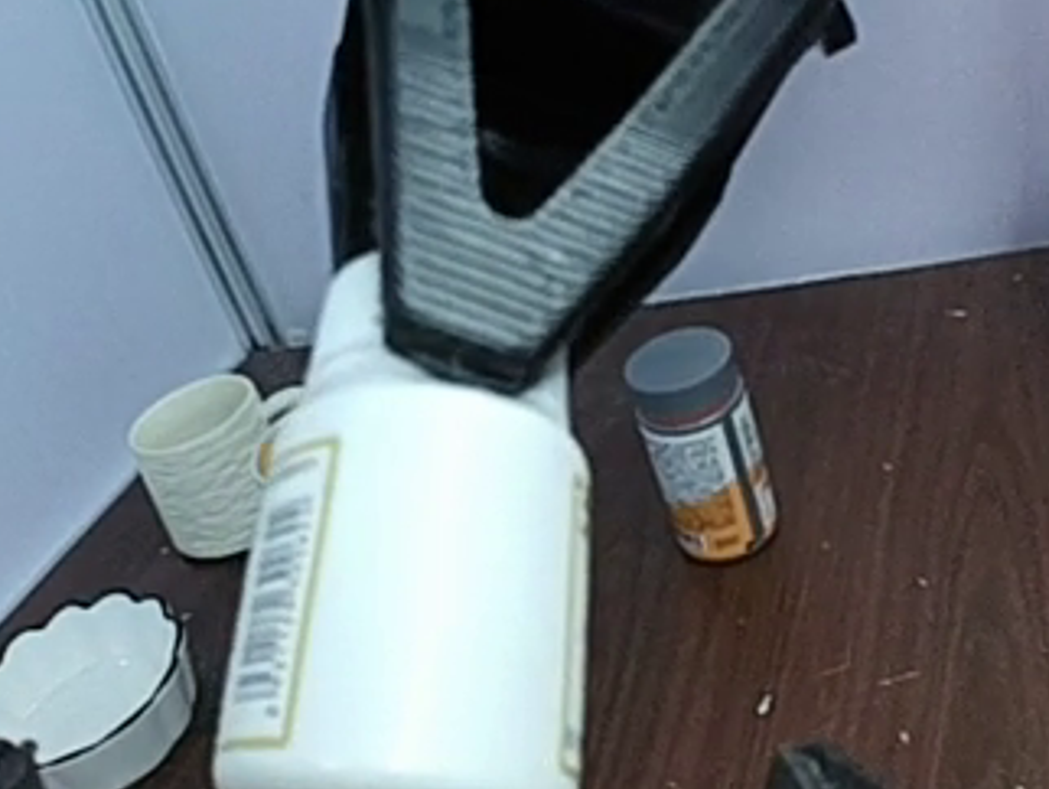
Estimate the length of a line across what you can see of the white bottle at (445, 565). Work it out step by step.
Actual size ≈ 3.1 cm
Endpoints: (257, 534), (585, 589)
Size in pixels = √((585 - 257)² + (589 - 534)²) = 333 px
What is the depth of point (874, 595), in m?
0.445
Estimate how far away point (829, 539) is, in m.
0.491
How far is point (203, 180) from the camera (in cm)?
99.0
